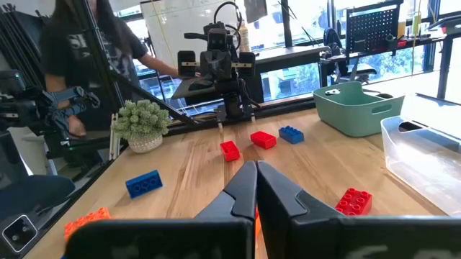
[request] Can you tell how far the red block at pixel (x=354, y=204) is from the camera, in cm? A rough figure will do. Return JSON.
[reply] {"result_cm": 31}
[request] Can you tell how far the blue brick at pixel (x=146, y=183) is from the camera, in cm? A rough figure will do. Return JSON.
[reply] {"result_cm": 46}
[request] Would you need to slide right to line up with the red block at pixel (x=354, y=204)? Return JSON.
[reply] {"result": true}
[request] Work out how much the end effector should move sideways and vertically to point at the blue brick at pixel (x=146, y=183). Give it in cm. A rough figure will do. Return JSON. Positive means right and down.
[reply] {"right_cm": -19, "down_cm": 20}
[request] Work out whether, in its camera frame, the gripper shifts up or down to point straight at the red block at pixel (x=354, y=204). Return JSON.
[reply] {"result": "down"}
